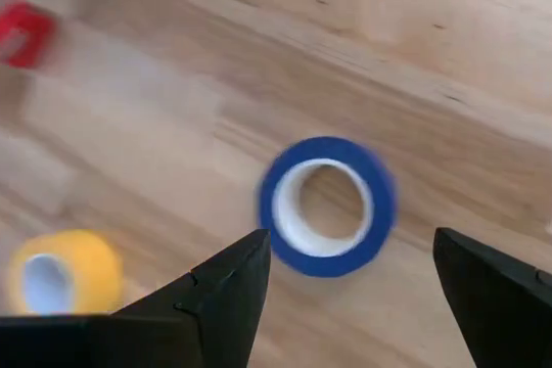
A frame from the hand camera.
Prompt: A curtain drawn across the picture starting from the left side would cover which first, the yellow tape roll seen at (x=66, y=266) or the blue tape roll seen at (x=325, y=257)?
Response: the yellow tape roll

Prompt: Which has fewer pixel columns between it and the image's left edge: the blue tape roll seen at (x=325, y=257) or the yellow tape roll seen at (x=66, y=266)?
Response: the yellow tape roll

